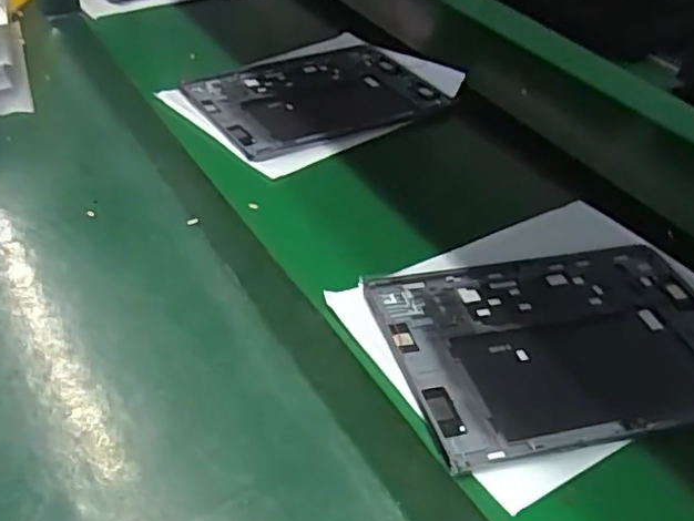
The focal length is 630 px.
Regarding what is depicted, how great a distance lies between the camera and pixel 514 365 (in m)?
0.44

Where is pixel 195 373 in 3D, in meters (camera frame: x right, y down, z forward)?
(-0.099, 0.075, 0.400)

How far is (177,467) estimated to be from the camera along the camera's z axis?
0.35 meters

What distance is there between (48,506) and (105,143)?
1.226ft

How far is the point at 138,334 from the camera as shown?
1.377ft

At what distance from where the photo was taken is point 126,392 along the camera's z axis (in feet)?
1.25

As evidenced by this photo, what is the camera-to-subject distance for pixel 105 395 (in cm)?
37.8

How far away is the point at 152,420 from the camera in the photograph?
370mm

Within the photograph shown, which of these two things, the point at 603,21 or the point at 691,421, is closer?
the point at 691,421

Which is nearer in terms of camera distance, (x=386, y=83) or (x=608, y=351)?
(x=608, y=351)

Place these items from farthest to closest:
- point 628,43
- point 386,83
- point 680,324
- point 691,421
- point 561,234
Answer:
1. point 628,43
2. point 386,83
3. point 561,234
4. point 680,324
5. point 691,421

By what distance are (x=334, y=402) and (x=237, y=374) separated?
67 millimetres

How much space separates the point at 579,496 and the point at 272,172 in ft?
1.27

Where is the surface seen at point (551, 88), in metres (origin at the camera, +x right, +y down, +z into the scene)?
(0.262, -0.214, 0.893)

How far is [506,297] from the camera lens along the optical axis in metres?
0.50

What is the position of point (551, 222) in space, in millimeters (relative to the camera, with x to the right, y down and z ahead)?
(178, -28, 588)

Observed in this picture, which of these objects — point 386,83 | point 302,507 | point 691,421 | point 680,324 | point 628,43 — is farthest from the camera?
point 628,43

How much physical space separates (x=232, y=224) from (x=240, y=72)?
0.28 metres

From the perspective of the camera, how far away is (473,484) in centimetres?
36.1

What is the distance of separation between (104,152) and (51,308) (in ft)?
0.67

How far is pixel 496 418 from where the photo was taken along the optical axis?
1.312 ft

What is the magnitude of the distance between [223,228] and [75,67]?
33.8cm
